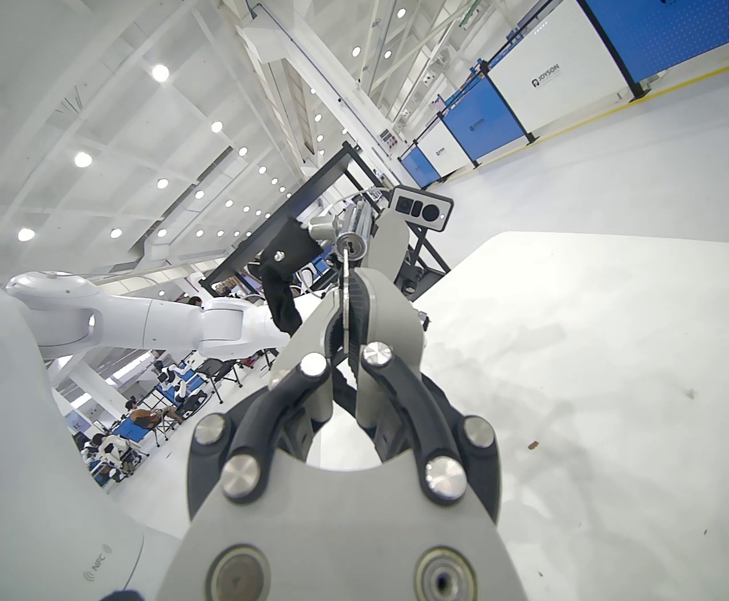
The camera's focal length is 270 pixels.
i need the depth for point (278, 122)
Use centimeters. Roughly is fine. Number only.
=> 552
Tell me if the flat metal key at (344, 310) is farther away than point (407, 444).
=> Yes.
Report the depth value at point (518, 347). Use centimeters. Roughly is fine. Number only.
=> 36
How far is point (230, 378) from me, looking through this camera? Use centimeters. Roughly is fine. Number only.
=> 457
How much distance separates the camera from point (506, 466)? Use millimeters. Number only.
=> 253
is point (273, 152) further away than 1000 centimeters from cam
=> No.
